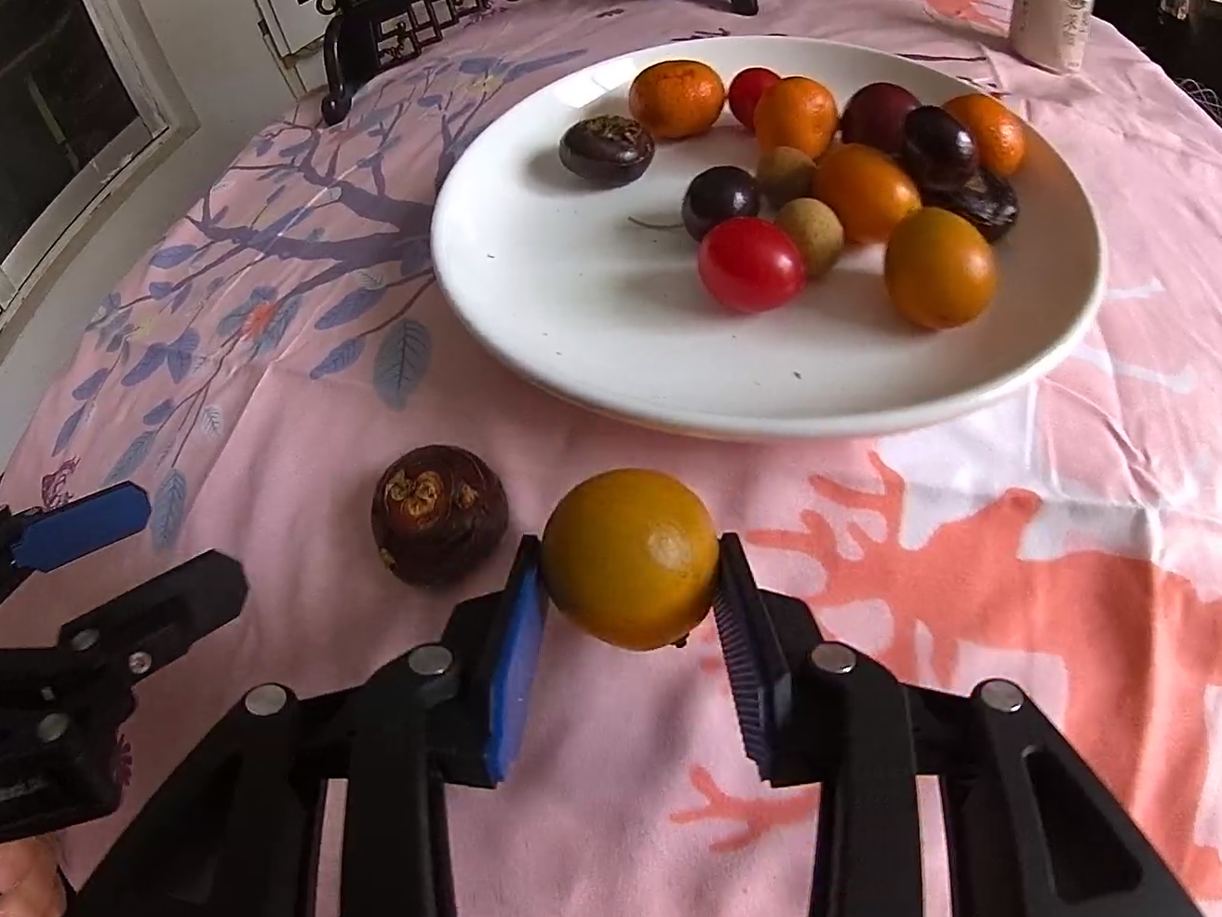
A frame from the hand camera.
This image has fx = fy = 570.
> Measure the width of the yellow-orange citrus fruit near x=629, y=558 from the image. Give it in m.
0.034
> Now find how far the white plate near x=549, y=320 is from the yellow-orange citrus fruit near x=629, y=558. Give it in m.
0.107
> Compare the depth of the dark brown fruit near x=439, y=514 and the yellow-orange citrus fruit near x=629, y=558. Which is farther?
dark brown fruit
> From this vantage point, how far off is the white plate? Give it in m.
0.189
